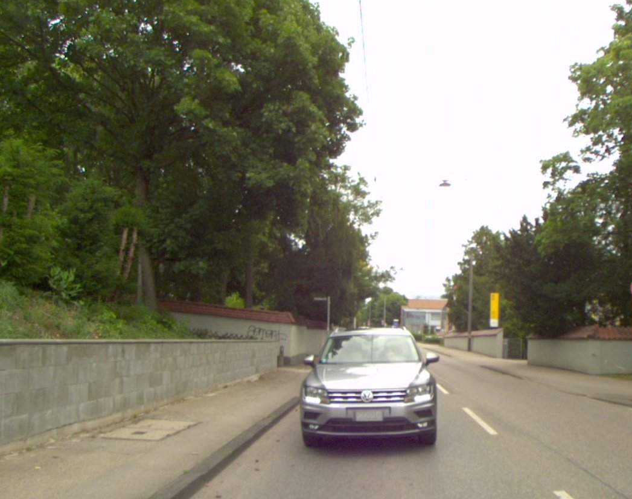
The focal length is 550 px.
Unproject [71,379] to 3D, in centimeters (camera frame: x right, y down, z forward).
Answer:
(-302, 168, 715)

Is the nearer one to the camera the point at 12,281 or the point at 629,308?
the point at 12,281

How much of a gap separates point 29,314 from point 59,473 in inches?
220

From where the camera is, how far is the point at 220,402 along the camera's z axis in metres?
11.8

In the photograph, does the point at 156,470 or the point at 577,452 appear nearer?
the point at 156,470

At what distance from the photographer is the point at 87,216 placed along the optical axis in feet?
41.9

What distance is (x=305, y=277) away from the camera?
26511mm

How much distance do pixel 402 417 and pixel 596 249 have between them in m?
22.8

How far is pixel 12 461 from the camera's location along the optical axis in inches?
236

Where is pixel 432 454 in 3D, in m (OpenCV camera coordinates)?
(1.59, 2.77, 6.97)

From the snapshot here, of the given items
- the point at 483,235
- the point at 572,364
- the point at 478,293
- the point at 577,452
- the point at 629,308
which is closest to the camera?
the point at 577,452

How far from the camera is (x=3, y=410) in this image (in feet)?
19.4

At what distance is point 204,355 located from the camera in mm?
12326

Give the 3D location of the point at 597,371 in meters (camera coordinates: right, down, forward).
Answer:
(11.36, 4.85, 20.42)

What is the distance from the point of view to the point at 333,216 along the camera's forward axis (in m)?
27.6

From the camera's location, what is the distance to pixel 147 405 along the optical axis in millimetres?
9366

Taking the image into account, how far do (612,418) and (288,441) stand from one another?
665 centimetres

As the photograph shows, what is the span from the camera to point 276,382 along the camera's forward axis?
55.0ft

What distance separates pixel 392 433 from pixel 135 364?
15.1 feet

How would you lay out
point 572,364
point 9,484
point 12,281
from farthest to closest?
point 572,364 > point 12,281 > point 9,484

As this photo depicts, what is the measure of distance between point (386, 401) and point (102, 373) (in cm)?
411

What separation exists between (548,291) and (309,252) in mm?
11542

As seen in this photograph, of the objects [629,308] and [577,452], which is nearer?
[577,452]
